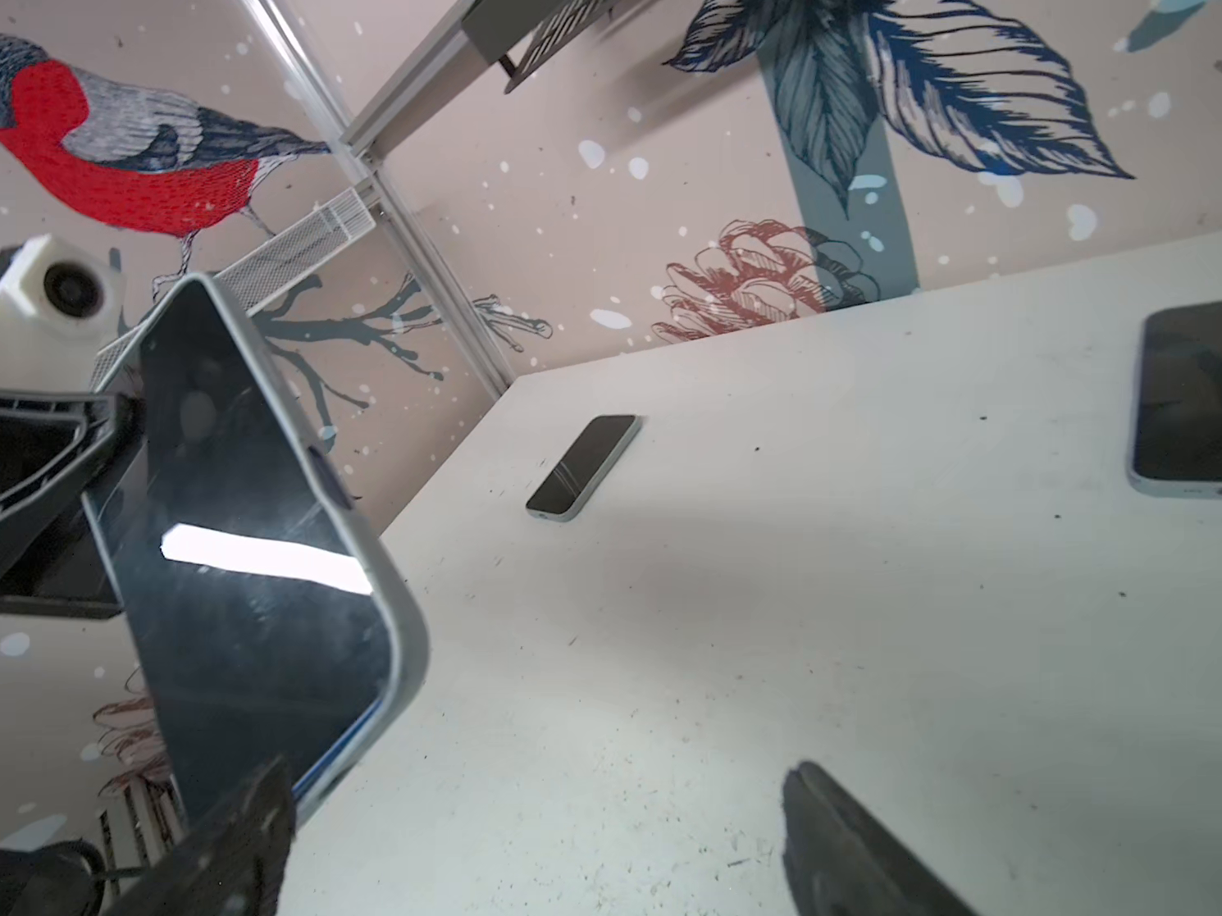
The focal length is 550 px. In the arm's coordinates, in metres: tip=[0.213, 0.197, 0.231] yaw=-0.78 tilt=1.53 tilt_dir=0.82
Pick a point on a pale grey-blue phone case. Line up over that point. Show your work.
Pale grey-blue phone case: pixel (405, 663)
Going straight down, the gripper lands: below the image
Gap right in the image ≈ -0.022 m
Gap up in the image ≈ 0.025 m
Image right, in the arm's axes = (cos(yaw), sin(yaw)) = (cos(-0.78), sin(-0.78)) = (0.711, -0.703)
Image up, in the arm's axes = (-sin(yaw), cos(yaw)) = (0.703, 0.711)
Move = gap right * image right + gap up * image up = -0.022 * (0.711, -0.703) + 0.025 * (0.703, 0.711) = (0.002, 0.033) m
New position = tip + move = (0.213, 0.197) + (0.002, 0.033) = (0.215, 0.230) m
Length of the move = sqrt(0.002^2 + 0.033^2) = 0.033 m
Lined up to begin with (within 0.02 m)? 0.033 >= 0.02, so no
